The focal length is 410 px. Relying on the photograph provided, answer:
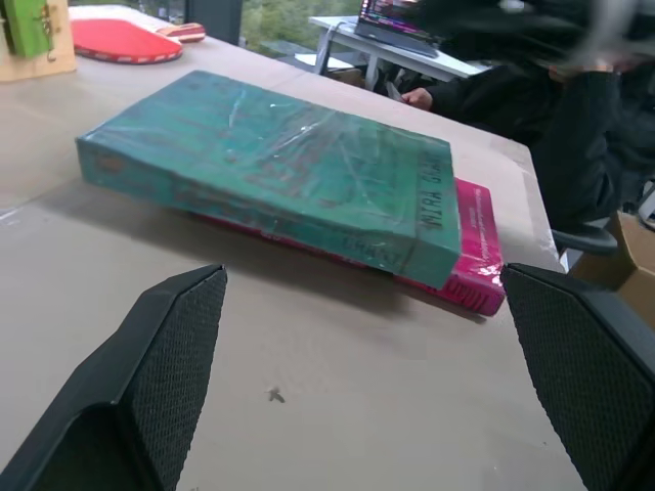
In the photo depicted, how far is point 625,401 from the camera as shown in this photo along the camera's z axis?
6.1cm

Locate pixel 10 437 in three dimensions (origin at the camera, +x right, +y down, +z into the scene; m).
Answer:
(-0.124, 0.074, 0.155)

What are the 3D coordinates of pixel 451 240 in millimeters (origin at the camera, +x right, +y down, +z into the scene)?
(75, -4, 246)

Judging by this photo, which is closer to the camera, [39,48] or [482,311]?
[482,311]

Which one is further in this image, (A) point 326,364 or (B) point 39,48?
(B) point 39,48

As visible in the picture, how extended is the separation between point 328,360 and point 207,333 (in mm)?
142

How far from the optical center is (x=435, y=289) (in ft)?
0.915

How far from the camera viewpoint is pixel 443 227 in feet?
0.843

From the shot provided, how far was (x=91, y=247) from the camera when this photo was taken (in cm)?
24.0

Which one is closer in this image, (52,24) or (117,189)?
(117,189)

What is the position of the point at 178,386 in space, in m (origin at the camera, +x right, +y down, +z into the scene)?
(-0.026, 0.025, 0.071)

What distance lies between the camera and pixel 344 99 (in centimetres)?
60.4

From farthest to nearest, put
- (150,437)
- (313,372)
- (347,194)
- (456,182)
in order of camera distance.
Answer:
(456,182), (347,194), (313,372), (150,437)

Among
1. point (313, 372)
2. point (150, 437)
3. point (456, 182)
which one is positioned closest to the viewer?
point (150, 437)

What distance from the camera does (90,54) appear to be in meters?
0.484

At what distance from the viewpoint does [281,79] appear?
0.611 m

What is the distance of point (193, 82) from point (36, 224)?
0.181 meters

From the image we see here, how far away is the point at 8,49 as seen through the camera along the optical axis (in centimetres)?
37.5

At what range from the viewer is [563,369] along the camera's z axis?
0.076m

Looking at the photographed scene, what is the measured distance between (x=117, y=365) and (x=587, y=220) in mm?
978

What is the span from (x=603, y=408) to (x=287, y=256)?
0.227m

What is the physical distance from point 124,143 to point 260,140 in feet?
0.304

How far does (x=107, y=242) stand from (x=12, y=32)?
279mm
